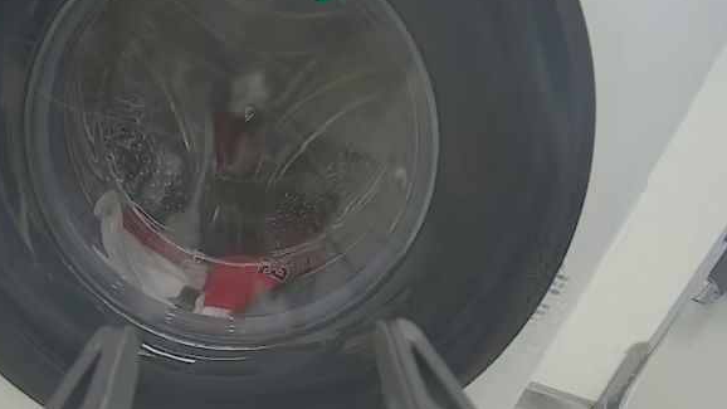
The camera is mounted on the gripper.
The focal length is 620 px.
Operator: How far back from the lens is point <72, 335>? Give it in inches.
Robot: 16.7 in
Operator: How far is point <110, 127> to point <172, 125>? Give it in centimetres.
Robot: 5.2 cm
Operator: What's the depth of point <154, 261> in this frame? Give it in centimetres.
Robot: 51.2 cm
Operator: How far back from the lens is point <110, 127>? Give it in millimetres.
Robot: 483 mm
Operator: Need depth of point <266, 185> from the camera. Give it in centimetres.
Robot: 50.9 cm
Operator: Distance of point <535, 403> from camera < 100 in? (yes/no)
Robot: yes
